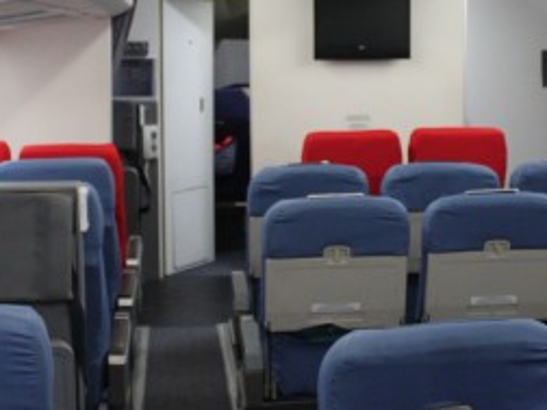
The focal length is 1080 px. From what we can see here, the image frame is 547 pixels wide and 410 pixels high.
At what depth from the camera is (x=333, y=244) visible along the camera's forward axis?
5.12 metres

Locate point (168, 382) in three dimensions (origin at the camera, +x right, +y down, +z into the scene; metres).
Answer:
(-0.72, 1.22, 7.57)

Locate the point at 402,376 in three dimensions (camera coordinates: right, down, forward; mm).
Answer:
(352, 465, 2946)

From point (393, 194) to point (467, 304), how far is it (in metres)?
1.70

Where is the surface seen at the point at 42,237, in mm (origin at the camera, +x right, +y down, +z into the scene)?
(-942, 131, 4497)

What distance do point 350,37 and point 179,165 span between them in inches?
87.8

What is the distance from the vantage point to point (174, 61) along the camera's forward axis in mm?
10532

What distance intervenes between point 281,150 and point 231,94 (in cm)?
427

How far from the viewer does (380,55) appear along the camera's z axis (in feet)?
31.7

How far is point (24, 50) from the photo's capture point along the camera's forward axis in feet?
33.3

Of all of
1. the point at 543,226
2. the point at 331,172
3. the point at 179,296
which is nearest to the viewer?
the point at 543,226

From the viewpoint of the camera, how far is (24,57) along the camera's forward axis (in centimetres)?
1017

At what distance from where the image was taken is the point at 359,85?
9756mm

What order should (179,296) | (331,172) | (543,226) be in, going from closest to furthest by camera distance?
1. (543,226)
2. (331,172)
3. (179,296)

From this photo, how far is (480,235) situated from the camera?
16.5 feet

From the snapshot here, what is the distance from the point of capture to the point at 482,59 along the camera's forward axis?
39.9 feet

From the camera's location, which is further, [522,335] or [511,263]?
[511,263]

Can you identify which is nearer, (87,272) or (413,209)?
(87,272)

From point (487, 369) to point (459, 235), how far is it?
83.0 inches

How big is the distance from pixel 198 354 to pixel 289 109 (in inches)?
102

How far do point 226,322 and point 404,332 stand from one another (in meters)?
6.30

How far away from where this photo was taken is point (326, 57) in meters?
9.65

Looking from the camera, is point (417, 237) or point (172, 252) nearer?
point (417, 237)
